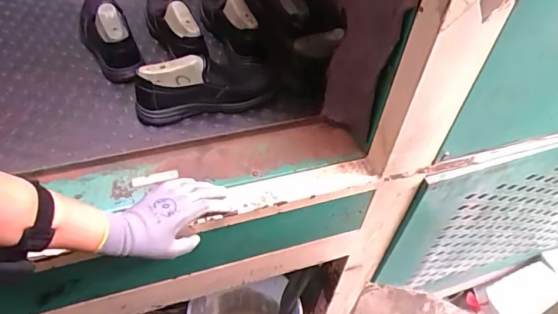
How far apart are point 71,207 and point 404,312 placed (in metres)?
0.592

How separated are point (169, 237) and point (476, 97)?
50.4cm

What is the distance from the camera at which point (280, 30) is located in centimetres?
102.1

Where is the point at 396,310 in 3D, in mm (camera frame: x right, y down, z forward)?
(215, 281, 807)

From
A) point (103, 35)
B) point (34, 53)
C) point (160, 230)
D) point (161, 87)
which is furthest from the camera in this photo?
point (34, 53)

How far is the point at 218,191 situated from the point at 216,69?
257 millimetres

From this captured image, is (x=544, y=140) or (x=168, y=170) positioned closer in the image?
(x=168, y=170)

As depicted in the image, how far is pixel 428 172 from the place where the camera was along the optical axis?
0.779 metres

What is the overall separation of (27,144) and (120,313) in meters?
0.340

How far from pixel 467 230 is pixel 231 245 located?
0.632 meters

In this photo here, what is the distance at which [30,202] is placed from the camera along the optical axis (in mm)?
458

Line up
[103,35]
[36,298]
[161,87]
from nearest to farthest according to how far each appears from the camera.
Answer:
[36,298]
[161,87]
[103,35]

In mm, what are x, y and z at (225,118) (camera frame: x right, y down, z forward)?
(-104, -74, 850)

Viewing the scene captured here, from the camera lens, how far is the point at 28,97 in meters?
0.856

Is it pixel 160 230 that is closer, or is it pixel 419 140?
pixel 160 230

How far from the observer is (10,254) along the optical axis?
0.475 meters

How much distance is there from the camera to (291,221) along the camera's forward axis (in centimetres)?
74.5

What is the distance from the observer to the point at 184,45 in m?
0.881

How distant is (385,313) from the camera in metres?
0.811

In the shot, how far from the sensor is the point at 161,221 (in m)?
0.604

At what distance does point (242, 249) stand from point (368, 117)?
0.317 metres

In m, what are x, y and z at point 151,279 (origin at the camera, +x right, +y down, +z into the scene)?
(-0.215, 0.205, 0.742)

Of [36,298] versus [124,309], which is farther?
[124,309]
